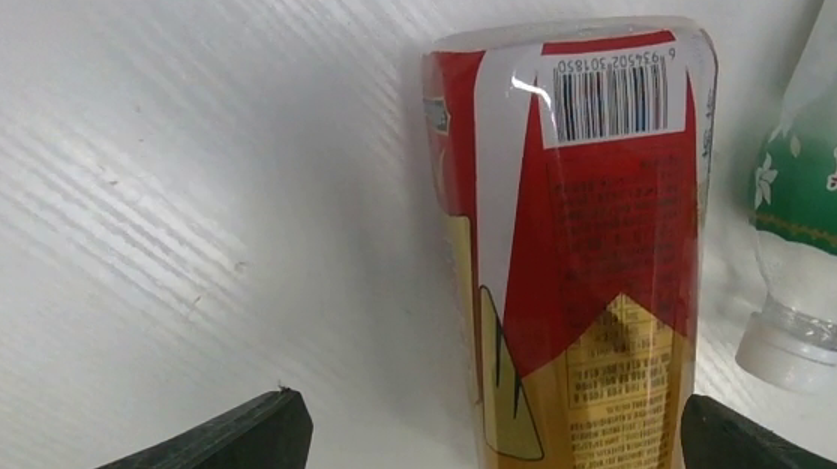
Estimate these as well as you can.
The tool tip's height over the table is 3 in.
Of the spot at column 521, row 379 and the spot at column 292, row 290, the spot at column 521, row 379 is higher.
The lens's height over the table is 8 in.
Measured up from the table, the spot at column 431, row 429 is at 0 in.
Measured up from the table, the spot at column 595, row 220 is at 3 in.
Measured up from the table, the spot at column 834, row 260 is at 2 in.
